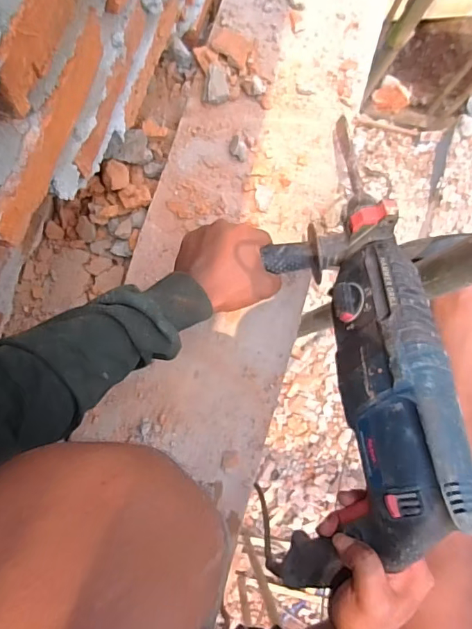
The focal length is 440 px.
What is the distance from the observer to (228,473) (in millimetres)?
537

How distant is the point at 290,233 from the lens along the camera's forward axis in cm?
58.0

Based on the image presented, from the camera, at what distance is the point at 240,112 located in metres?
0.59

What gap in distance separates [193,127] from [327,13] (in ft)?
0.85

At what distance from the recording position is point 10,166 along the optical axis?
27.6cm

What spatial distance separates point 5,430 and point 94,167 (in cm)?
23.5

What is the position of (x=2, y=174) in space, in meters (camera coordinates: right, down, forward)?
(-0.142, -0.085, 0.274)

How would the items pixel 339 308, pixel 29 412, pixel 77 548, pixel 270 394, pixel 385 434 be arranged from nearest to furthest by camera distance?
1. pixel 77 548
2. pixel 29 412
3. pixel 385 434
4. pixel 339 308
5. pixel 270 394

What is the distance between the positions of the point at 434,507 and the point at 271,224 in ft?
1.23

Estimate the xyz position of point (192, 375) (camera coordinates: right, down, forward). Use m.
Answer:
(-0.053, 0.076, 0.554)

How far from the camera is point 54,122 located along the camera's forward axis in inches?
11.73

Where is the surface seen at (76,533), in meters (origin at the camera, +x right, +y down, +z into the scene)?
(-0.050, 0.069, 0.142)

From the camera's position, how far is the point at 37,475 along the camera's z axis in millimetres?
156

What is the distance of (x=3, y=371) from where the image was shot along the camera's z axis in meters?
0.32

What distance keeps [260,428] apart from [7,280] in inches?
13.82

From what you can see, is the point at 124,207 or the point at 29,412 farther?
the point at 124,207

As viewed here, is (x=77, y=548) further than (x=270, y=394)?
No

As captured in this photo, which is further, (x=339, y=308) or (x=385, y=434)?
(x=339, y=308)

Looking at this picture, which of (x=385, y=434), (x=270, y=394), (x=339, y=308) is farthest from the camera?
(x=270, y=394)

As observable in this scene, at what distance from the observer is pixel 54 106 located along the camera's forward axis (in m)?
0.29

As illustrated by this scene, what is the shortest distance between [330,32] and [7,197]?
1.789 ft

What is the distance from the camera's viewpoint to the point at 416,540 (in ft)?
1.12

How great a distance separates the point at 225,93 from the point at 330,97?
0.15 metres
